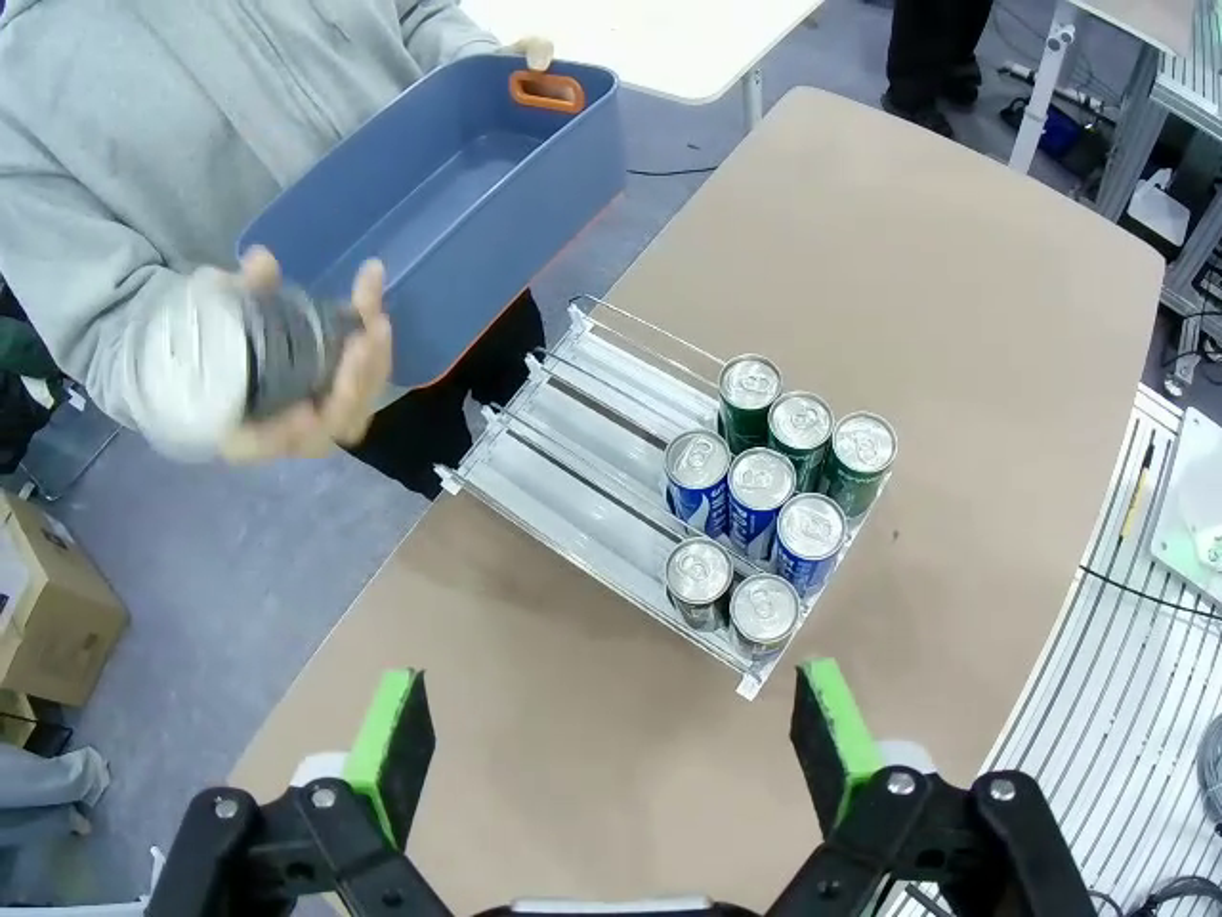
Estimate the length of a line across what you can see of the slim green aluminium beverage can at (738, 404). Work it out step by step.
True size ≈ 4.1 cm
Edges: (720, 404), (772, 404)
Size in the image = 772 − 720 = 52 px
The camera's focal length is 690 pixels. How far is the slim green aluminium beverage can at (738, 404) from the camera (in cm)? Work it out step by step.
Depth = focal length × true size / size in the image = 690 × 4.1 / 52 = 54.4 cm
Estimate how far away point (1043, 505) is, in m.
0.600
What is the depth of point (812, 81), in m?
2.167
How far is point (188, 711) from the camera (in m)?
1.551
